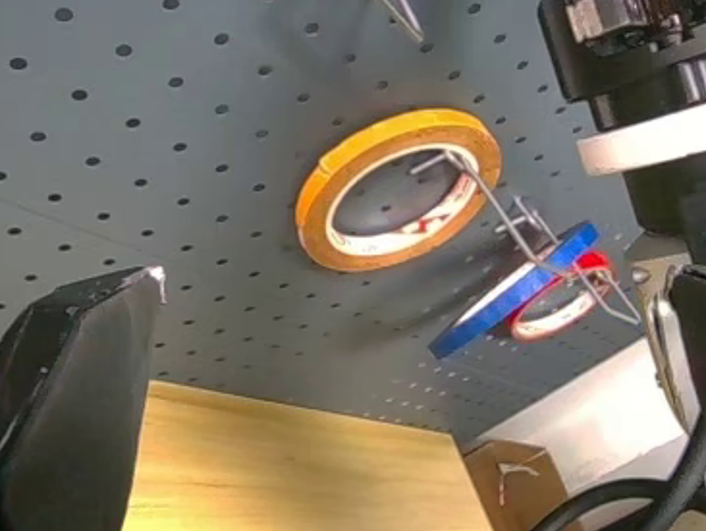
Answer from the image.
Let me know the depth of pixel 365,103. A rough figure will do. 32 cm
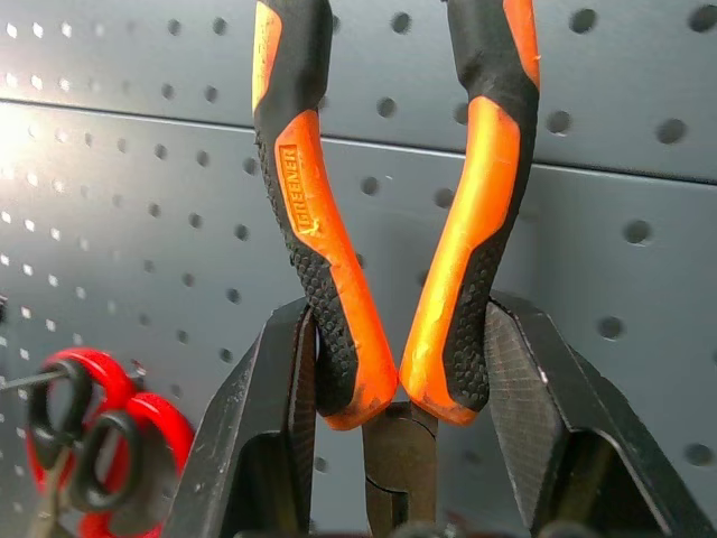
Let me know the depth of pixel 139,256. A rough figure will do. 18 cm
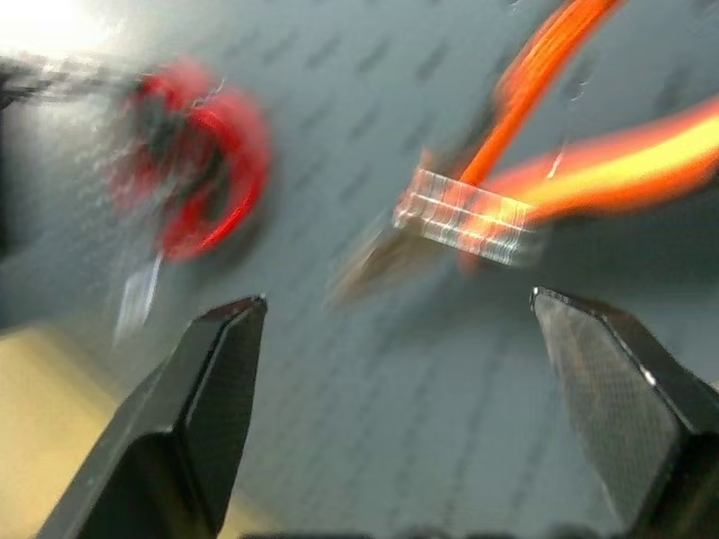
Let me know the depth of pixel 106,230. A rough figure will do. 34 cm
